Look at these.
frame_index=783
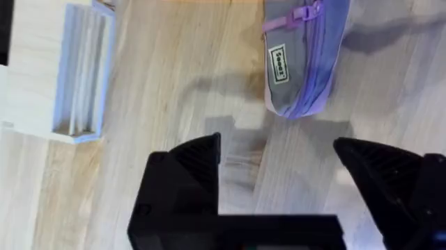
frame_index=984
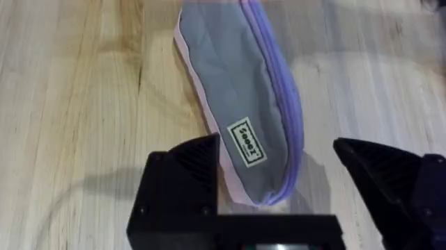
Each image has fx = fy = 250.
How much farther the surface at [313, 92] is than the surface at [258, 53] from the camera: 11.5 cm.
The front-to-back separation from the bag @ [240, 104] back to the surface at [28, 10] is 8.1 cm.
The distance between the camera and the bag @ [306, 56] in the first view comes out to 24.3 cm.
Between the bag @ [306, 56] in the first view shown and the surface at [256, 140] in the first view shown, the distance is 13.2 cm.
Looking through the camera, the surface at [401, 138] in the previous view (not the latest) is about 30.8 cm away.
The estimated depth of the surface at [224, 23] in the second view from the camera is 20.7 cm.
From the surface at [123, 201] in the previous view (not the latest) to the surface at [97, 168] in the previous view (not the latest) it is 6.3 cm.
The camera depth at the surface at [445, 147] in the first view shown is 30.1 cm.
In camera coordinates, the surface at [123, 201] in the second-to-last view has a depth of 37.5 cm.
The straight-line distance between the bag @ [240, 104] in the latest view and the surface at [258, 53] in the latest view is 4.2 cm.
